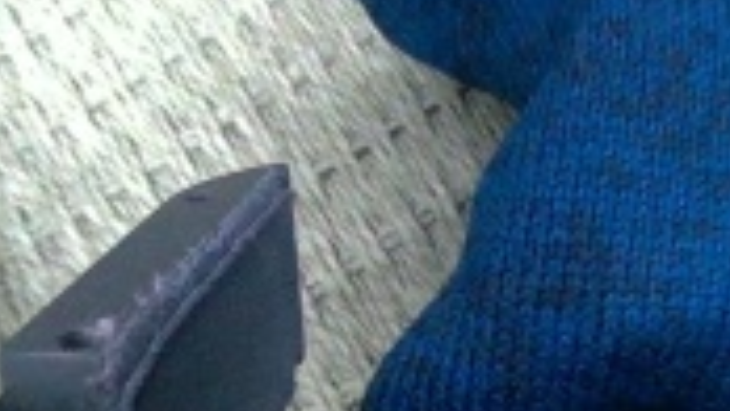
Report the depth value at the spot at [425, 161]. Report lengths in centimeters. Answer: Roughly 23.1cm.
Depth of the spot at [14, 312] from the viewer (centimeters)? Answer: Roughly 24.7cm.
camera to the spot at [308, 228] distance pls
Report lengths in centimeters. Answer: Roughly 23.5cm.
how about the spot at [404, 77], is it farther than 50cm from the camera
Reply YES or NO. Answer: NO.
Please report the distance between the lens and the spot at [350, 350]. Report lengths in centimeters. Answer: Roughly 22.6cm.
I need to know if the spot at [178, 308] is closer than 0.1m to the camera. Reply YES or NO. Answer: YES.
